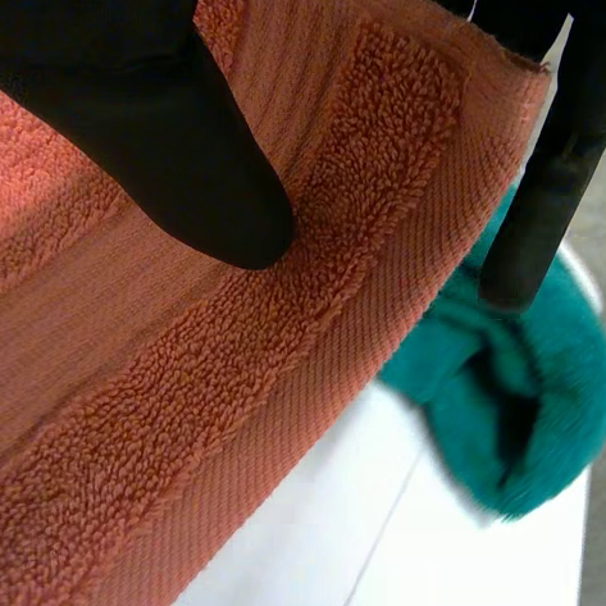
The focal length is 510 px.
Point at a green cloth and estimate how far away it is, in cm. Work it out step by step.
Position in the image: (514, 393)
Endpoints: (428, 421), (587, 302)
Span in the image = √((587 − 428)² + (421 − 302)²) = 199 px
True span ≈ 9.4 cm
Depth = focal length × true span / span in the image = 510 × 9.4 / 199 = 24.1 cm
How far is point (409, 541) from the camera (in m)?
0.22
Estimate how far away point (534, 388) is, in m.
0.24
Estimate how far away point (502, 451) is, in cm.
25.2
